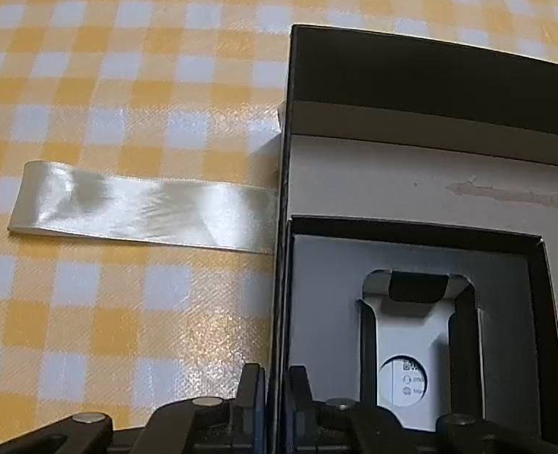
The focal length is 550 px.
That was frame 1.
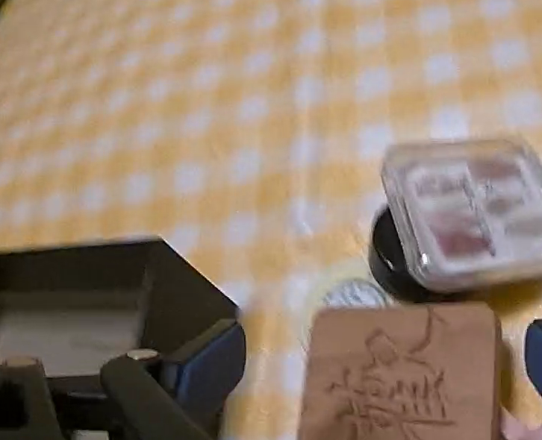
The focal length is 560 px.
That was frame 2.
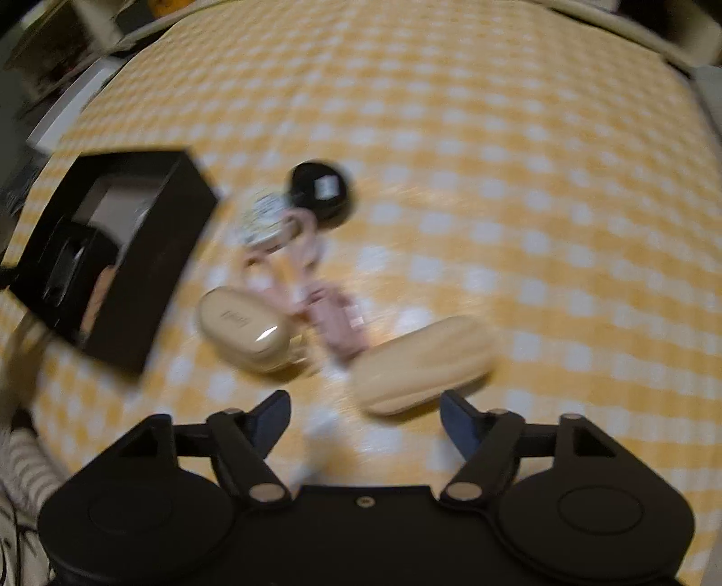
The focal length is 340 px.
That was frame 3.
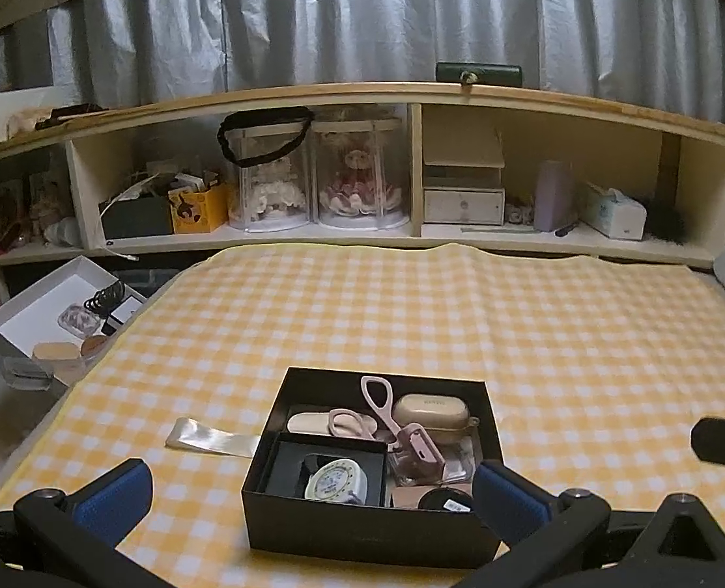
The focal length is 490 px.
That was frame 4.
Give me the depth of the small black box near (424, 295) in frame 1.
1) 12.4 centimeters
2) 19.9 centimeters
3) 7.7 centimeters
2
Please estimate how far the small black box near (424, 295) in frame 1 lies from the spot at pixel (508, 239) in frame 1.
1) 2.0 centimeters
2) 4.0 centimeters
2
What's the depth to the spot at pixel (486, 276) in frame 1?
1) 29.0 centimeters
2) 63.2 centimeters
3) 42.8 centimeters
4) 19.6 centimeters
4
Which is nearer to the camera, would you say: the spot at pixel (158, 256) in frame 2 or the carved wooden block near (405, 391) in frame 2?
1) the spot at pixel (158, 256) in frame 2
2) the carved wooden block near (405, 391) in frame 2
2
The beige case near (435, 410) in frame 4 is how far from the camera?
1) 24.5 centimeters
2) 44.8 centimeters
2
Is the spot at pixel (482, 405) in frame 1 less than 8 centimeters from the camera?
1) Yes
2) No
2
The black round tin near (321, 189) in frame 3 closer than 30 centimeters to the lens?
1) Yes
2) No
1
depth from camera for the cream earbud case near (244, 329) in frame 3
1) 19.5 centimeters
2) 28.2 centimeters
1
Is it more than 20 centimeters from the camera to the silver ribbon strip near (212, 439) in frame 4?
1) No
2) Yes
2
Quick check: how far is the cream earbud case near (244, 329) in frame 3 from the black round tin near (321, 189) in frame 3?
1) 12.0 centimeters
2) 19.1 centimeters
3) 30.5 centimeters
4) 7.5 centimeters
1
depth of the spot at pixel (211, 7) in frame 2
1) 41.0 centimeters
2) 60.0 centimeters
1
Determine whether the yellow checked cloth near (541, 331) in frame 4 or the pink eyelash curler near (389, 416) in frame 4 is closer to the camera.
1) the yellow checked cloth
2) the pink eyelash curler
2
